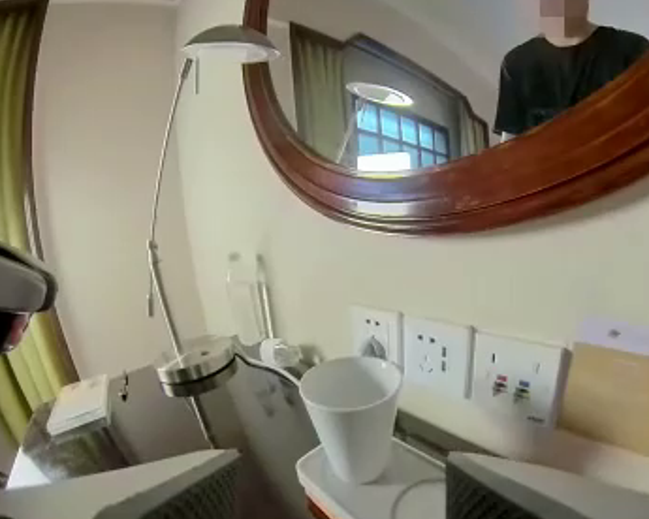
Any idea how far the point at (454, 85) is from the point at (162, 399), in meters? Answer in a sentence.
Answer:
The estimated distance from the point at (162, 399) to the point at (454, 85) is 0.625 m.
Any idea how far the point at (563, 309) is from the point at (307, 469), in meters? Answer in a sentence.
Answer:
The estimated distance from the point at (307, 469) to the point at (563, 309) is 0.277 m.
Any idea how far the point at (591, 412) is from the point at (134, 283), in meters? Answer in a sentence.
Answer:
The estimated distance from the point at (134, 283) to the point at (591, 412) is 1.350 m.
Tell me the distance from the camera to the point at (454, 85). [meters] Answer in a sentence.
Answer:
The distance from the camera to the point at (454, 85) is 0.245 m.
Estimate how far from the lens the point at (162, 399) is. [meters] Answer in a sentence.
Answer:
The distance from the camera to the point at (162, 399) is 0.442 m.
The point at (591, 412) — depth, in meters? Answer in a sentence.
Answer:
Along the camera's viewing axis, the point at (591, 412) is 0.163 m out.
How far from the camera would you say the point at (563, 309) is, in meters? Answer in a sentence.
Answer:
The camera sees the point at (563, 309) at a depth of 0.192 m.
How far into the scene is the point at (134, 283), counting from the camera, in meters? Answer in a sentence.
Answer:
The z-distance from the camera to the point at (134, 283) is 1.053 m.
